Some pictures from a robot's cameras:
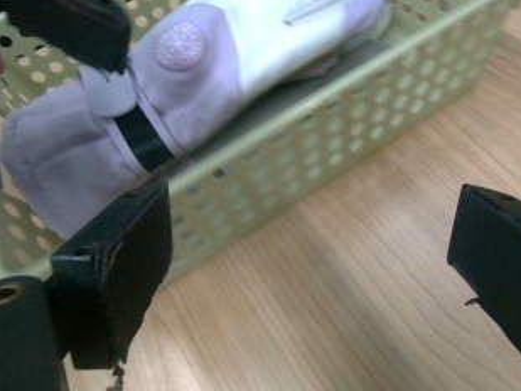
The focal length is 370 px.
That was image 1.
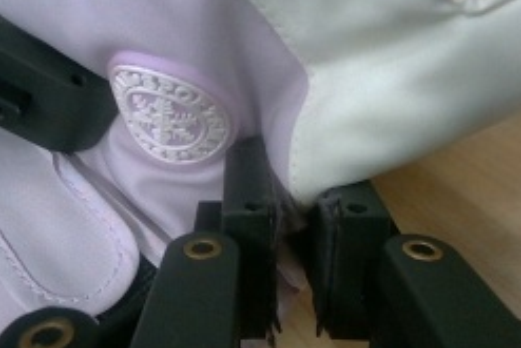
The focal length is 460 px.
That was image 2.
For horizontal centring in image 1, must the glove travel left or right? Right.
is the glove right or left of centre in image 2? Right.
